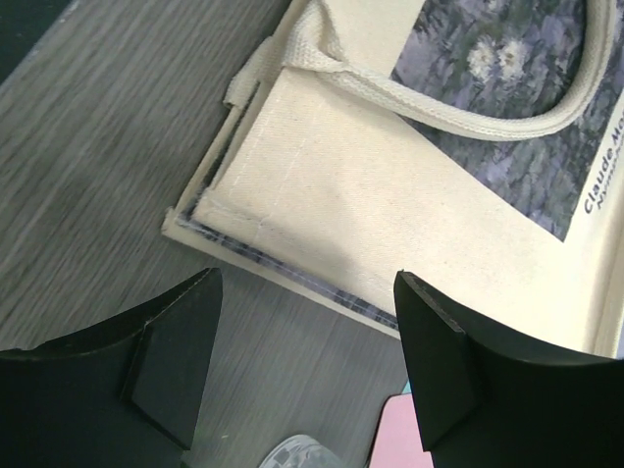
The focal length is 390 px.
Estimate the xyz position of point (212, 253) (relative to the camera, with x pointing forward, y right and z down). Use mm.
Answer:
(191, -49, 10)

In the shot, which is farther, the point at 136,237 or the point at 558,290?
the point at 558,290

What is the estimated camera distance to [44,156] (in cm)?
13.6

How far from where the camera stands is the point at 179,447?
10.4cm

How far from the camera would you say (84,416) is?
0.063 m

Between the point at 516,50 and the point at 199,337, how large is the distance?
0.240 m

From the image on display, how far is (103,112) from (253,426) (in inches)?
7.70

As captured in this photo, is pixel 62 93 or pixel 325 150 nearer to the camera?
pixel 62 93

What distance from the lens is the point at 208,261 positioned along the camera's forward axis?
0.192m

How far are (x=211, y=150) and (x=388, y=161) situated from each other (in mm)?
86

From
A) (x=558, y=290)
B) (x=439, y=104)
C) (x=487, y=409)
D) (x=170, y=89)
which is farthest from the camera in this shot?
(x=558, y=290)

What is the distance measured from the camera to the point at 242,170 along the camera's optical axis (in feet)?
0.505

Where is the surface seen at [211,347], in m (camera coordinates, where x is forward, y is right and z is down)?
(0.134, -0.035, 0.040)

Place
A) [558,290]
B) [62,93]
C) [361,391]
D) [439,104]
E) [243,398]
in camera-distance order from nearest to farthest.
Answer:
1. [62,93]
2. [439,104]
3. [243,398]
4. [558,290]
5. [361,391]

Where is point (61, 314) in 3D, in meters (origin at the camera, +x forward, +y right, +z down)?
(0.149, -0.098, 0.031)

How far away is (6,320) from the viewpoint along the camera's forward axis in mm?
136

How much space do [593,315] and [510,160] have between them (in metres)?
0.145

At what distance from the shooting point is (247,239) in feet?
0.515

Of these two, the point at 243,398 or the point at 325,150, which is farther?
the point at 243,398

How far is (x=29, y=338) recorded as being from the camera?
143mm

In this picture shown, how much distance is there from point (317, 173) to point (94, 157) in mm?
90

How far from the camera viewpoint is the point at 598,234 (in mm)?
281
